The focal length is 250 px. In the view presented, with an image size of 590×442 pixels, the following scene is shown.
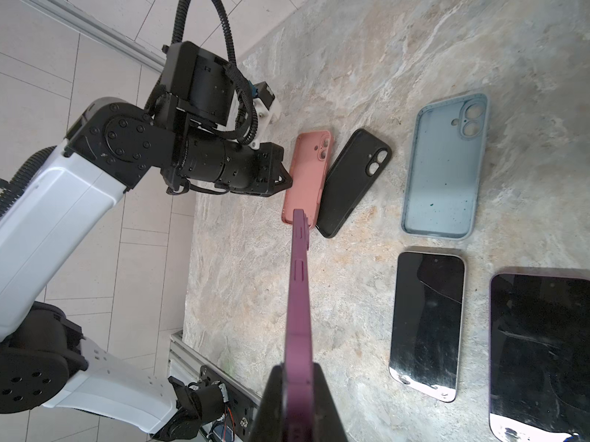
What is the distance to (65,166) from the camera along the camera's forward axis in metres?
0.227

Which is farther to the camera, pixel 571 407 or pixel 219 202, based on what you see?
pixel 219 202

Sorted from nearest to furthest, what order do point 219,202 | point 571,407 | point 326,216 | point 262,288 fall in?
point 571,407 < point 326,216 < point 262,288 < point 219,202

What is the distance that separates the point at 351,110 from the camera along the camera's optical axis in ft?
1.320

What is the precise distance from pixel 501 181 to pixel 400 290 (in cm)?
14.8

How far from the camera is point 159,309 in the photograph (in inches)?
28.21

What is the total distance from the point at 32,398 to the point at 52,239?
16.4cm

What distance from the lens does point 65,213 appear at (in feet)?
0.772

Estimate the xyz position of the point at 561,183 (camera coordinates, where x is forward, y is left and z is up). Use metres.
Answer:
(0.232, -0.240, 0.031)

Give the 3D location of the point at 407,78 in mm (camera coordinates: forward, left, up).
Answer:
(347, -149, 177)

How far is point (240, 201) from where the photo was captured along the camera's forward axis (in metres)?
0.581

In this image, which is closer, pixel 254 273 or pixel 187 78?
pixel 187 78

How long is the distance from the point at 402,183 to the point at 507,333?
7.23 inches

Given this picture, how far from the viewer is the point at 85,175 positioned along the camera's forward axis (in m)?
0.237

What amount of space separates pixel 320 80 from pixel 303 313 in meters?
0.455

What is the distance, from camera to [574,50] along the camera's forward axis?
243 millimetres

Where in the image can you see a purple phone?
[299,306]

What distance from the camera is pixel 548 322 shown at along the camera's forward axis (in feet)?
0.707
